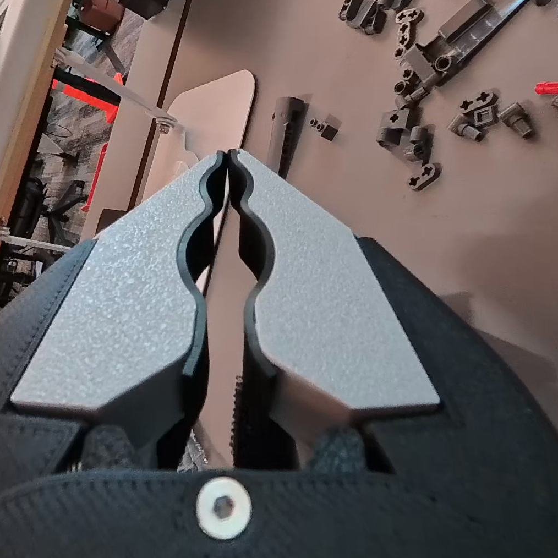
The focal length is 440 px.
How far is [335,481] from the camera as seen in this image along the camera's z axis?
57mm

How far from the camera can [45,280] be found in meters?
0.082

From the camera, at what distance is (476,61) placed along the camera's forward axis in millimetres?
203

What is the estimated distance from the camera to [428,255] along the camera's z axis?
0.210 metres

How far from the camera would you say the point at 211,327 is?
12.93 inches

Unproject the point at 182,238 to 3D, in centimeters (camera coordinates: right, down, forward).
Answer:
(-2.1, -0.9, 9.4)

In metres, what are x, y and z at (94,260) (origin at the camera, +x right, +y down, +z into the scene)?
(-0.038, -0.004, 0.086)

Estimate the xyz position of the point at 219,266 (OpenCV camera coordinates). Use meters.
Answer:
(-0.047, -0.012, 0.335)

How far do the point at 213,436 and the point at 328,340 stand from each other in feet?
0.816

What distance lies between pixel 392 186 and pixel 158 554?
207mm

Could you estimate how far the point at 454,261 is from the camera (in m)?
0.201

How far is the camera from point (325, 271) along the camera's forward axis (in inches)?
3.52

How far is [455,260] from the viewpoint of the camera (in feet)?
0.659

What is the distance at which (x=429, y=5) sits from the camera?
0.227 metres
